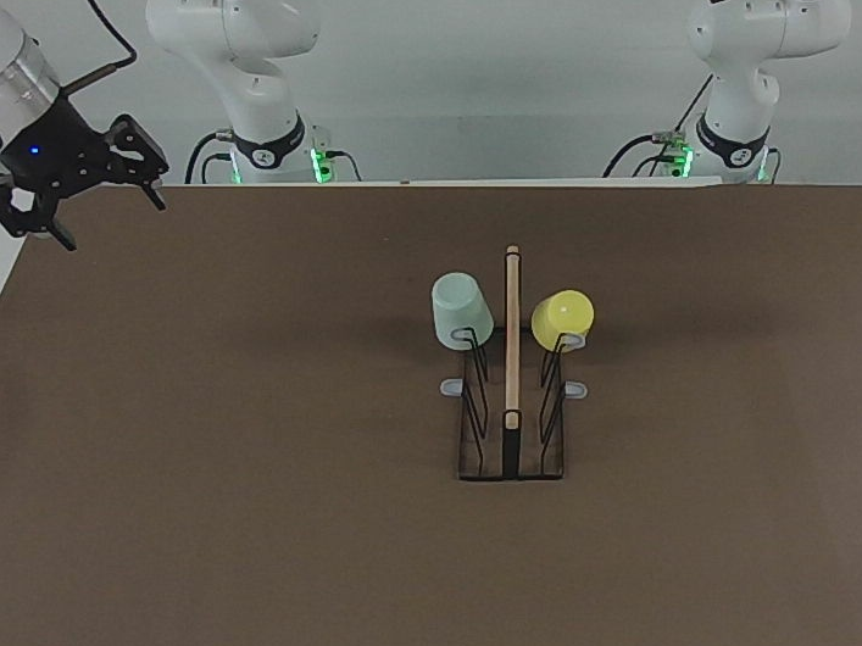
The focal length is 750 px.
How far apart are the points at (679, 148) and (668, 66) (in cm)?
47.3
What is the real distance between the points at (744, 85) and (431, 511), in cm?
82.0
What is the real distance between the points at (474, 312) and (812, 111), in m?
1.41
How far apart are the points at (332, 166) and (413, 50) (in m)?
0.49
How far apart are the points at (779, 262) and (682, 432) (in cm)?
34.9
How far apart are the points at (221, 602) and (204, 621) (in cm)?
2.5
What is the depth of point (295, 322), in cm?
108.1
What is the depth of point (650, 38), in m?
1.74
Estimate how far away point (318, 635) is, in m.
0.83
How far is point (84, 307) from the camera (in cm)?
108.5
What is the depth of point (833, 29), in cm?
113.0
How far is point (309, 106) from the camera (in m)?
1.84
